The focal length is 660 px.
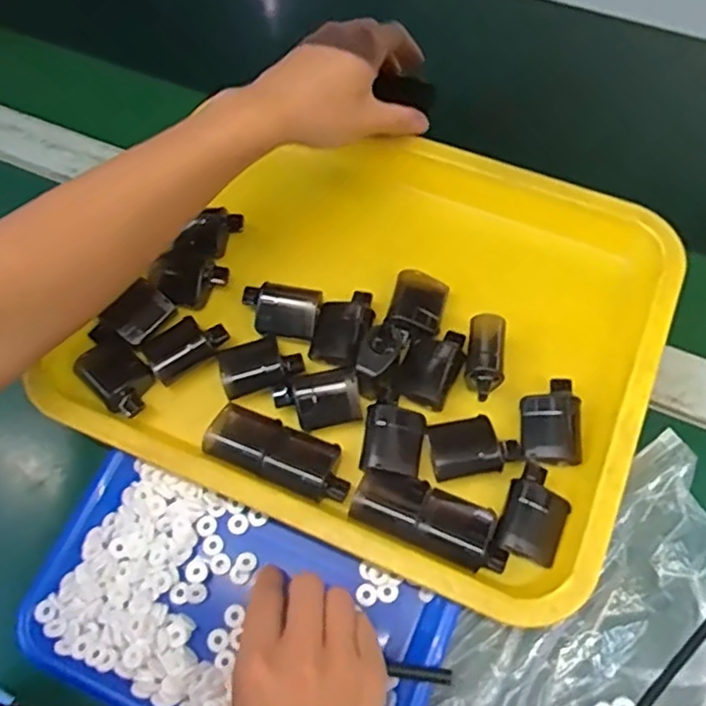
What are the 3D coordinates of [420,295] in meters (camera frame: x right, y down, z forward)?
(0.048, -0.041, 0.469)

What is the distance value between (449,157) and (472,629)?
1.087ft

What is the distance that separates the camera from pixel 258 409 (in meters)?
0.44

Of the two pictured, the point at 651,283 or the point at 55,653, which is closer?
the point at 55,653

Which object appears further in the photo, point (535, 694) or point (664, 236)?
point (664, 236)

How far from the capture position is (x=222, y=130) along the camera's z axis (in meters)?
0.41

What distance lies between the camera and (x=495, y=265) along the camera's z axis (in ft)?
1.55

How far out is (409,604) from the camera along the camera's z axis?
41.8 centimetres

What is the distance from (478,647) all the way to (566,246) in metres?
0.28

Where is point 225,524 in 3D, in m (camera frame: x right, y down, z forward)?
(-0.086, 0.116, 0.444)

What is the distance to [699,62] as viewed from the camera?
57.4 cm

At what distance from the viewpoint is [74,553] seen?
0.42 metres

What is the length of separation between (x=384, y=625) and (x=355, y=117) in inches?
13.16

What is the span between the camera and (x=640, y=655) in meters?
0.39

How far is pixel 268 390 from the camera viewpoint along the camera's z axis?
0.44 m

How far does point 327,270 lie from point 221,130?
0.13 metres

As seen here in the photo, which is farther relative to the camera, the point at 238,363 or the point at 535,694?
the point at 238,363

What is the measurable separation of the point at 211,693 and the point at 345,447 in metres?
0.17

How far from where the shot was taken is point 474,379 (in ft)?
1.37

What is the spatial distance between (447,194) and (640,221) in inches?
5.38

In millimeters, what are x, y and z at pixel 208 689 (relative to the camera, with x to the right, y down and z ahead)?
(-87, 203, 394)
